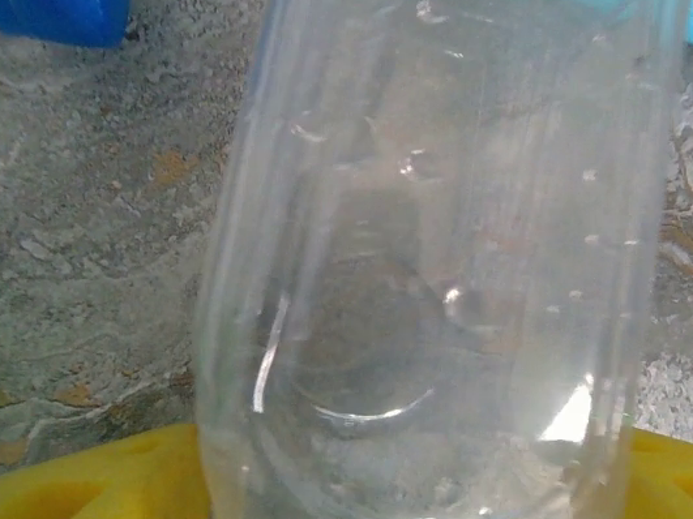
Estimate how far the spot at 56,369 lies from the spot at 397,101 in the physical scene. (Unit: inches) 3.5 inches.
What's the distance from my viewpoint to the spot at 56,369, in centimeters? 10.2 centimeters.
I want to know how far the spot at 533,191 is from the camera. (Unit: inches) 4.5 inches.
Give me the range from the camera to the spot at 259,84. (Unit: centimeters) 11.0 centimeters.
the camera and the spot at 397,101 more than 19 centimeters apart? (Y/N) N.
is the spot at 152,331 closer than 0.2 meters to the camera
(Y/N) Y.
